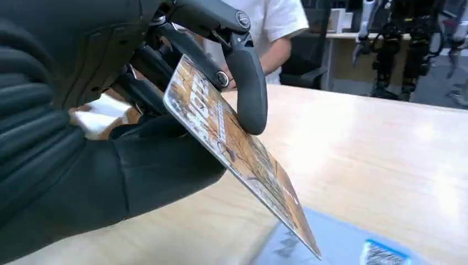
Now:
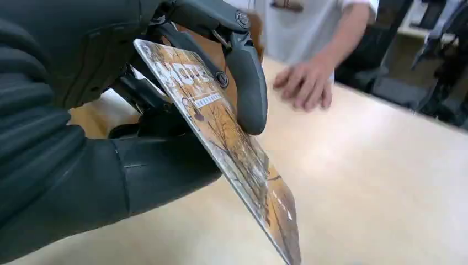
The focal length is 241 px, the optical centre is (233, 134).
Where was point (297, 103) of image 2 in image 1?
hidden
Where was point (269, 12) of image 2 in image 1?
hidden
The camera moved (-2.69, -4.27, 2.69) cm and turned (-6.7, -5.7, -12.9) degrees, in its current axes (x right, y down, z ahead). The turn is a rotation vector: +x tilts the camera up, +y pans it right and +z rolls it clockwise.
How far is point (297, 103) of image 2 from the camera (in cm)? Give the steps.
Same point in image 1: hidden, so can't triangulate
Estimated depth ≈ 42.1 cm
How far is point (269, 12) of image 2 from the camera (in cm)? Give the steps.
Same point in image 1: hidden, so can't triangulate
Estimated depth ≈ 80.8 cm
